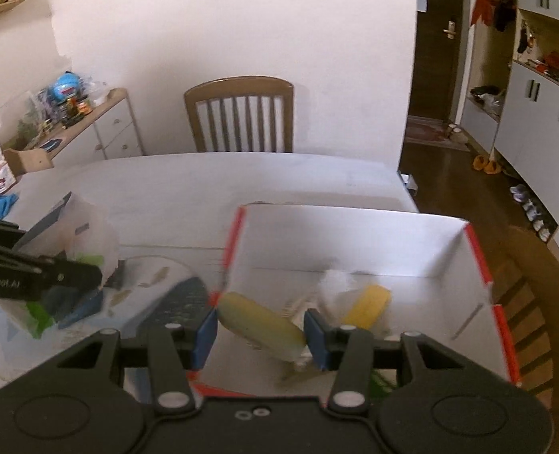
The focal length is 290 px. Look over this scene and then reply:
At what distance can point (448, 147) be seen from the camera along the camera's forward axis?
231.7cm

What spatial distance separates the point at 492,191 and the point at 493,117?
0.687 metres

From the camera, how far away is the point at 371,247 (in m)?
0.361

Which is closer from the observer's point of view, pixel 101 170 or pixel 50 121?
pixel 101 170

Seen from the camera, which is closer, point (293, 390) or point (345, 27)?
point (293, 390)

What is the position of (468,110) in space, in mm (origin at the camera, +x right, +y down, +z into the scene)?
(1830, -1151, 2298)

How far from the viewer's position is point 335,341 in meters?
0.099

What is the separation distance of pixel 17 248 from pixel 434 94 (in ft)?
10.559

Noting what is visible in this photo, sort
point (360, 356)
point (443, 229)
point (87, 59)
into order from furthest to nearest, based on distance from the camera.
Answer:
point (87, 59) → point (443, 229) → point (360, 356)

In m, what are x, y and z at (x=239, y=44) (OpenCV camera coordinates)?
(-0.151, -0.754, 1.053)

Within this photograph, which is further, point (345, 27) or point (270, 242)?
point (345, 27)

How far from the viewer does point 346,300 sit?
35.2 cm

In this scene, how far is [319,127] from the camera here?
1297mm

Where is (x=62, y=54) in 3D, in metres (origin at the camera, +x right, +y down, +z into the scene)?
(-1.049, -0.883, 0.992)

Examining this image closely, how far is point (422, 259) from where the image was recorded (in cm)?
36.2

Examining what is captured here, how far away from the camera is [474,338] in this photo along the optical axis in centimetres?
25.6

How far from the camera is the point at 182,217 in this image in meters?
0.502

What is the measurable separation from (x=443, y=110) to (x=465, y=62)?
2.006 feet

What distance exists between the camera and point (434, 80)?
239.0cm

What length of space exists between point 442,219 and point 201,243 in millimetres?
346

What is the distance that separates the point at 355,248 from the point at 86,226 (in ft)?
0.980

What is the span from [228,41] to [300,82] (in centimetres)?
34.8

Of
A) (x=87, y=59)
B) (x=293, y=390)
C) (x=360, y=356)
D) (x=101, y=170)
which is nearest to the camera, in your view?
(x=360, y=356)
